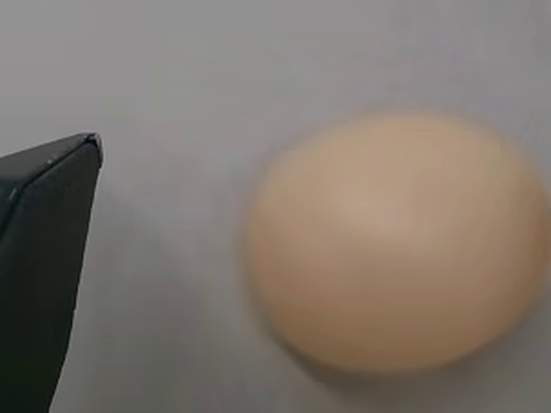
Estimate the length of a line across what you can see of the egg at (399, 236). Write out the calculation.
Real size ≈ 3.7 cm
Endpoints: (399, 115), (399, 372)
Size in the image = 372 − 115 = 257 px
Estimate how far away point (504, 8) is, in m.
0.164
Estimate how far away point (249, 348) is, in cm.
11.2
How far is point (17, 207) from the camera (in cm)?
7.2
